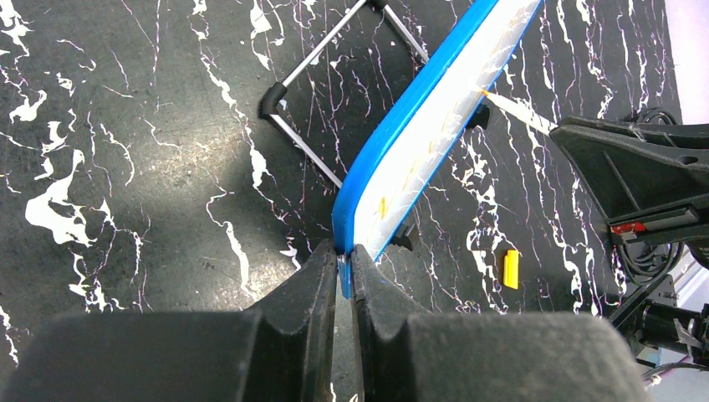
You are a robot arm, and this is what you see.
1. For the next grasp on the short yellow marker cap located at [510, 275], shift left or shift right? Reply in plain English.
That's right.
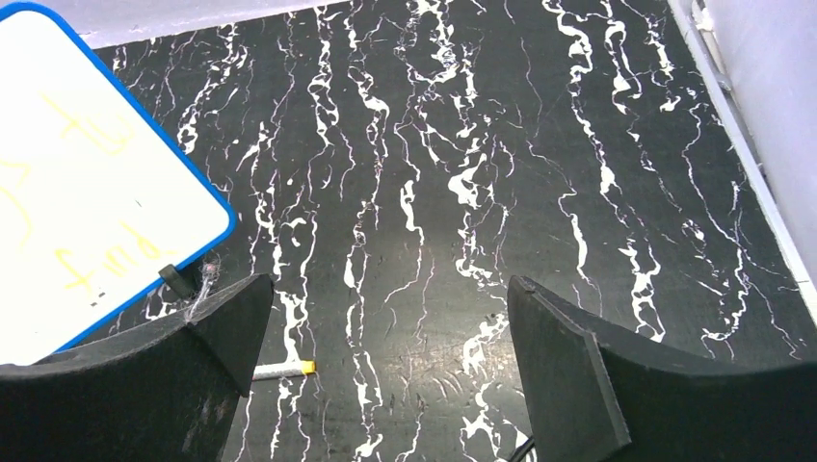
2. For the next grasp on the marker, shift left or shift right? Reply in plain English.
That's left.
